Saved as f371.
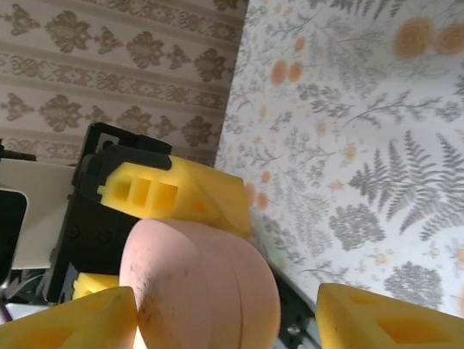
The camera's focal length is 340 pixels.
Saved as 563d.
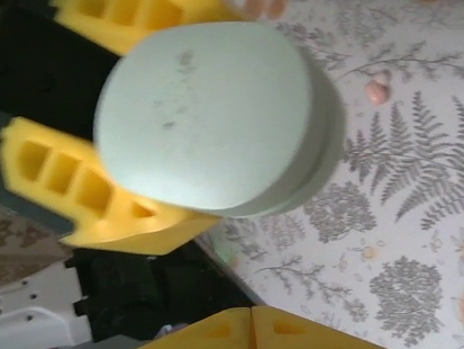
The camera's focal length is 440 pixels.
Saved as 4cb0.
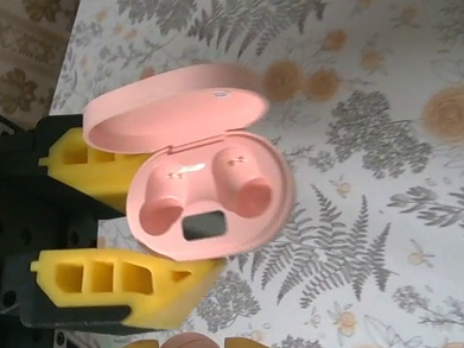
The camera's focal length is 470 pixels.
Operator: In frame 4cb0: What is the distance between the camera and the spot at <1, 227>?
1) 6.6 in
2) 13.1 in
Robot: 1)
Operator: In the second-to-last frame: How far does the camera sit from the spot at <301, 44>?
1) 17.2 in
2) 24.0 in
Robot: 1)
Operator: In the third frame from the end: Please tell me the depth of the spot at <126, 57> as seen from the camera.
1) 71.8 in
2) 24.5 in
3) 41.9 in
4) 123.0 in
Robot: 2)
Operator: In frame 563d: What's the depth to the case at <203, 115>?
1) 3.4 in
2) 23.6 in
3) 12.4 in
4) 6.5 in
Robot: 1)
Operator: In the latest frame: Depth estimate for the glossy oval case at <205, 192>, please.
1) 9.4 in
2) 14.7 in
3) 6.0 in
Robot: 3)
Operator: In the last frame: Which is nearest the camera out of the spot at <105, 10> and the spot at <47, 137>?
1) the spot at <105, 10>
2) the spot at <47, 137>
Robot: 2)
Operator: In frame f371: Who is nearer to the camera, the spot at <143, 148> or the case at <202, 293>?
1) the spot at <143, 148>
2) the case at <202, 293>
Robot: 2)
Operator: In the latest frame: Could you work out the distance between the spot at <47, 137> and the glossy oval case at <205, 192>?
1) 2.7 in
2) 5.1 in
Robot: 1)
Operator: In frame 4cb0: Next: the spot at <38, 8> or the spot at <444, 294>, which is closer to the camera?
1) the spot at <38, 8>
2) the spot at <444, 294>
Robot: 2)
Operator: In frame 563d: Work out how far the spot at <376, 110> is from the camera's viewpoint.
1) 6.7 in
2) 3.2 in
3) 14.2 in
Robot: 3)
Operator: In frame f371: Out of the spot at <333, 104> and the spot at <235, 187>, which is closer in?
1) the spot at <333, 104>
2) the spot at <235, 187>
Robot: 2)
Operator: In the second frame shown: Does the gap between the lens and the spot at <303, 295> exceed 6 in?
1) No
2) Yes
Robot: 2)
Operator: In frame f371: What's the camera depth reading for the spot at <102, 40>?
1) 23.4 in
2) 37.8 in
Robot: 1)
